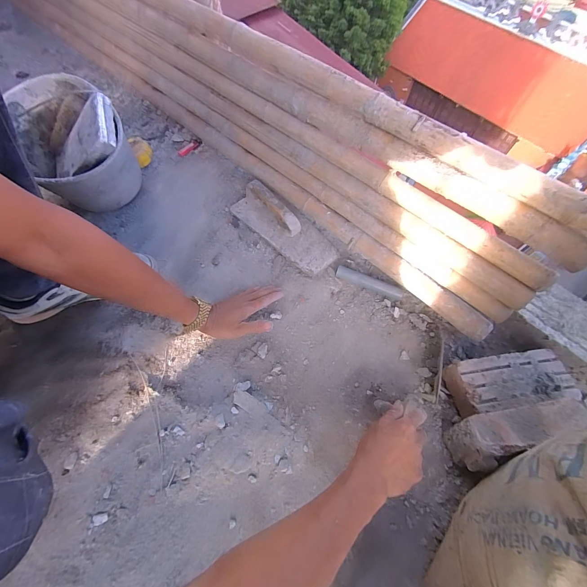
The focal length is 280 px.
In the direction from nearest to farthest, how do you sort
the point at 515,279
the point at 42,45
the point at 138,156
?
1. the point at 515,279
2. the point at 138,156
3. the point at 42,45

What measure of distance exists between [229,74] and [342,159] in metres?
0.328

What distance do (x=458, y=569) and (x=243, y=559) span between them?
30.3 centimetres

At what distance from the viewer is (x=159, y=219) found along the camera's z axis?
67.8cm

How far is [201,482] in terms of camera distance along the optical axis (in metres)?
0.429

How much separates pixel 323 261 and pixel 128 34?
80.4 centimetres

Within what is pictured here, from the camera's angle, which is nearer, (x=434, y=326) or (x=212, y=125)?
(x=434, y=326)

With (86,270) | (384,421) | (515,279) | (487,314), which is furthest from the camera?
(487,314)

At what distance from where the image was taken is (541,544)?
0.895 ft

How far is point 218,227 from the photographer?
673mm

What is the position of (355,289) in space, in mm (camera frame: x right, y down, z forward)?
(137, -8, 608)

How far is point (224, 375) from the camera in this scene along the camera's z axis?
51.7 centimetres

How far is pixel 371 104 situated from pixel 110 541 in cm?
76.8

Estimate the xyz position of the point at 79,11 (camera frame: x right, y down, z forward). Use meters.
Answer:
(-0.634, -0.836, 0.820)

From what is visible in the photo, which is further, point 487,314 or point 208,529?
point 487,314

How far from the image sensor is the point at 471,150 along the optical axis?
0.408 m

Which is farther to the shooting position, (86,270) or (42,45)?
(42,45)

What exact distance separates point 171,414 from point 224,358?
0.126m

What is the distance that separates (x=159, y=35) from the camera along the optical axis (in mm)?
670

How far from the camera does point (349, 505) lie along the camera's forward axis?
30.9cm

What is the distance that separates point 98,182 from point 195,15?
1.351 feet

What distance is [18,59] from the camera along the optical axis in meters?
0.998

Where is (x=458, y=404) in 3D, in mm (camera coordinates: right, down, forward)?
(295, 199, 495)
